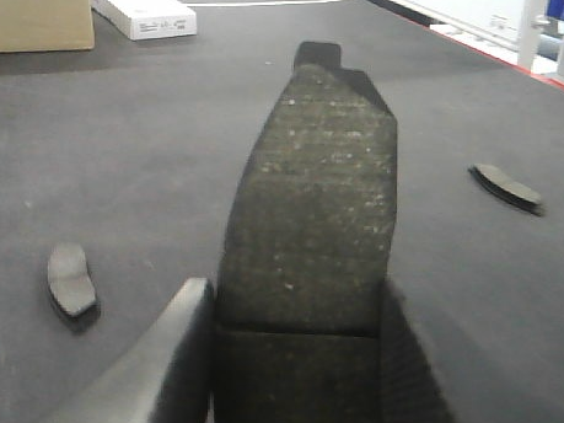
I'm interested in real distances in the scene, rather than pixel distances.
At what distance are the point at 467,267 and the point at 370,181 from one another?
504 mm

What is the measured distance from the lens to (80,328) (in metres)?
0.505

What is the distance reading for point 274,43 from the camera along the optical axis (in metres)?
1.244

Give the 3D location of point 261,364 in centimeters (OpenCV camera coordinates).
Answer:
(-0.4, 3.0, 12.1)

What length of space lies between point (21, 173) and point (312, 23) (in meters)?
0.878

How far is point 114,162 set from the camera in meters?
0.752

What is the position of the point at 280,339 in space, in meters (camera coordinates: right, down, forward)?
(0.000, 0.025, 0.120)

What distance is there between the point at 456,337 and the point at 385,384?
0.019 metres

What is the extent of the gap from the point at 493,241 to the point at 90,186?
0.450 m

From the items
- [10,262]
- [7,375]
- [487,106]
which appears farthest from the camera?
[487,106]

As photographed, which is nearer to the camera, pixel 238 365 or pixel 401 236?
pixel 238 365

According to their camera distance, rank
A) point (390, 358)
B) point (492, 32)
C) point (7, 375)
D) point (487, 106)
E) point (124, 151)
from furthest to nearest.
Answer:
1. point (492, 32)
2. point (487, 106)
3. point (124, 151)
4. point (7, 375)
5. point (390, 358)

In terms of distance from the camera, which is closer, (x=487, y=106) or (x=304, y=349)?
(x=304, y=349)

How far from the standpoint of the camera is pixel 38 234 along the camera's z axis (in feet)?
2.017

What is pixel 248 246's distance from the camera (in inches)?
4.80

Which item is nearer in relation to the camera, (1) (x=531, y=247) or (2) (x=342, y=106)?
(2) (x=342, y=106)

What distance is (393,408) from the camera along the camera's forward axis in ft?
0.356

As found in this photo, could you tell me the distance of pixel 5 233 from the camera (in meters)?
0.614

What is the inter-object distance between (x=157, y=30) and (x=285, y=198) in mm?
1184

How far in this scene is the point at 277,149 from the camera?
0.129 metres

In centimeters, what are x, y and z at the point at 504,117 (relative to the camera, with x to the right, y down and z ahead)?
(35.3, -14.9, 94.7)

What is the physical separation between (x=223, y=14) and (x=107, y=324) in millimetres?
1092

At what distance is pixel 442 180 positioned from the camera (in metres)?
0.750
